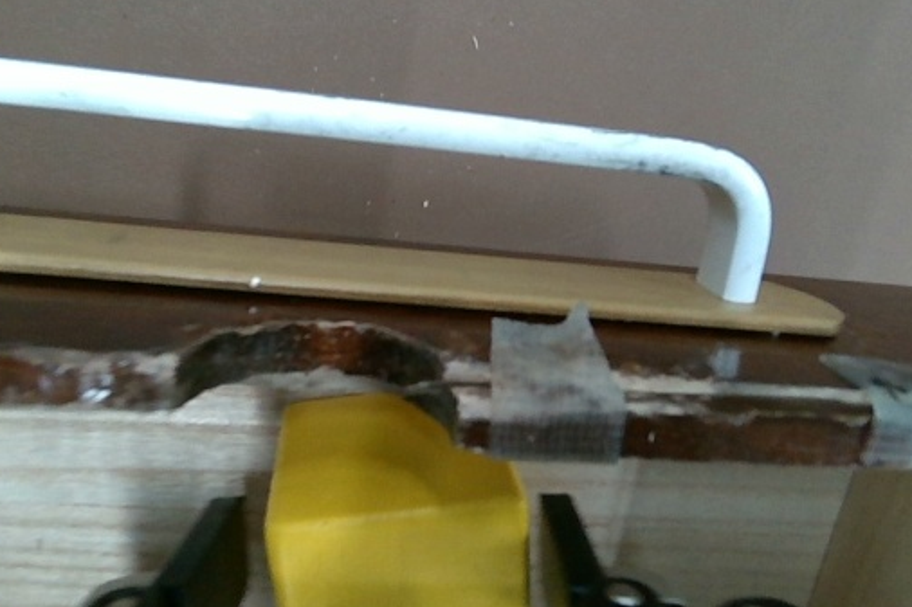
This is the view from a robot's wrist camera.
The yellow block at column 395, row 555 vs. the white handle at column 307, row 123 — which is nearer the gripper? The yellow block is nearer.
